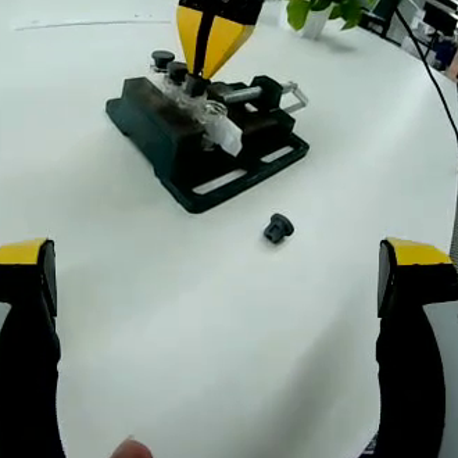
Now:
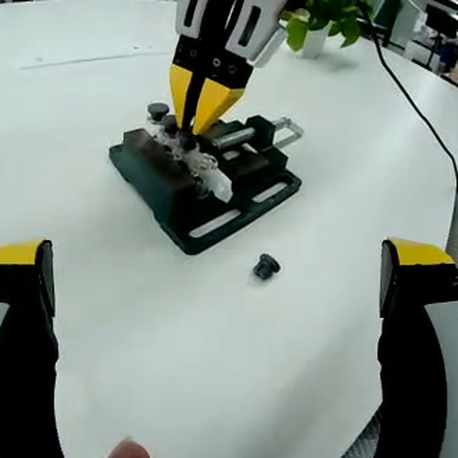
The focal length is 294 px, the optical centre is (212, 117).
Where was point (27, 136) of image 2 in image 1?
[19, 90]
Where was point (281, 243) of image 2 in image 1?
[291, 206]
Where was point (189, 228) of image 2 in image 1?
[193, 184]
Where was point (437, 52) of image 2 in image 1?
[434, 48]
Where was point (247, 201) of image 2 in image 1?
[255, 161]
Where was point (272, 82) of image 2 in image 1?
[274, 56]
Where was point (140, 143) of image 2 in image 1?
[143, 90]
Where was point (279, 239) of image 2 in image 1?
[289, 202]
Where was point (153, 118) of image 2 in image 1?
[156, 66]
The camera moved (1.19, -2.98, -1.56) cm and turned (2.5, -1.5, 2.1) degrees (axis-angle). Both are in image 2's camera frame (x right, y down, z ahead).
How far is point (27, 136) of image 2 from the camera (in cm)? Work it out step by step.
Match in image 1: (19, 90)
Lens distortion: too large to triangulate
Estimated depth ≈ 27.1 cm
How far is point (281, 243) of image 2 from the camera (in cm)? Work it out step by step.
Match in image 1: (291, 206)
Lens distortion: too large to triangulate
Estimated depth ≈ 22.6 cm
